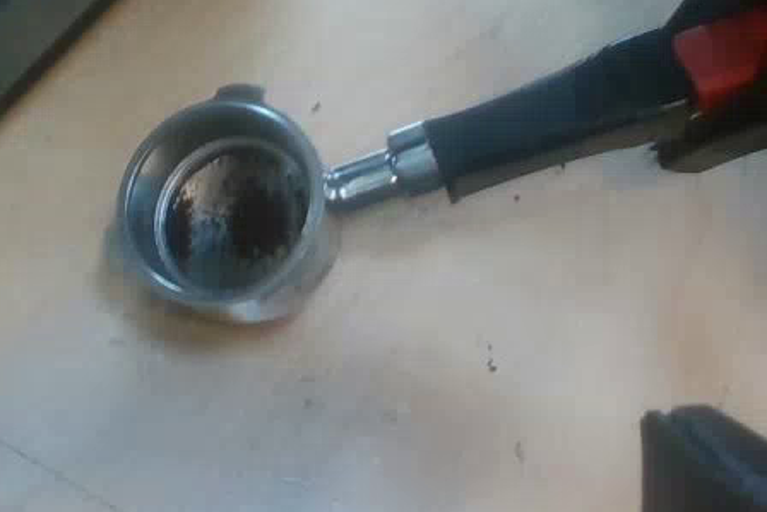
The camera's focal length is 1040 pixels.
<question>how long is the straight dark handle near (548, 120) actually, not in the image
A rough figure will do.</question>
<answer>Around 3 in</answer>
<question>Let's figure out how wide the straight dark handle near (548, 120) is. A rough figure will do.</question>
<answer>Around 1 in</answer>
<question>The pale wooden table near (497, 386) to the metal holder near (223, 214), how far? A rough figure will do.</question>
<answer>Around 4 in</answer>
